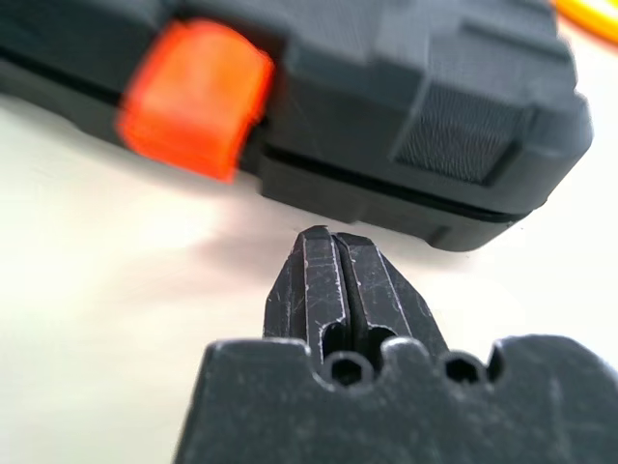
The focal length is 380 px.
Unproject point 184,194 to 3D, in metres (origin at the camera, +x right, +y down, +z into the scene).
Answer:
(-0.046, -0.013, 0.145)

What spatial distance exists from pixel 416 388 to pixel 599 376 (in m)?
0.022

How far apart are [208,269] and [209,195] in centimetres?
3.0

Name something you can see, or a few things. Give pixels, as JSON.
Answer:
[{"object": "latch", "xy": [196, 98]}]

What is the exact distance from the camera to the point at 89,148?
0.153 meters

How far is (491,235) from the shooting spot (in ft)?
0.459

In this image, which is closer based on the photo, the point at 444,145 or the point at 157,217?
the point at 444,145

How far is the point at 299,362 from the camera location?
0.159 feet

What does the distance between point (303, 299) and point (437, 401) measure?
3.0 cm

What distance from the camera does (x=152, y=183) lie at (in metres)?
0.147

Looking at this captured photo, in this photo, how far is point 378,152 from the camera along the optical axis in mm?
113

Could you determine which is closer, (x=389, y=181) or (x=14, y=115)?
(x=389, y=181)

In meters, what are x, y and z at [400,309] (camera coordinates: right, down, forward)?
(0.016, 0.014, 0.066)

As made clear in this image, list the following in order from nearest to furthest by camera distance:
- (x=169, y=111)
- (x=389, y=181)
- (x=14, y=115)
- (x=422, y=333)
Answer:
(x=422, y=333) → (x=169, y=111) → (x=389, y=181) → (x=14, y=115)

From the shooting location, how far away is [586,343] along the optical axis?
14.6cm

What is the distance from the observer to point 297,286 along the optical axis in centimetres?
7.1

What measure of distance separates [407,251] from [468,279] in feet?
0.088

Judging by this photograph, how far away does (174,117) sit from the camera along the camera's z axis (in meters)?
0.091
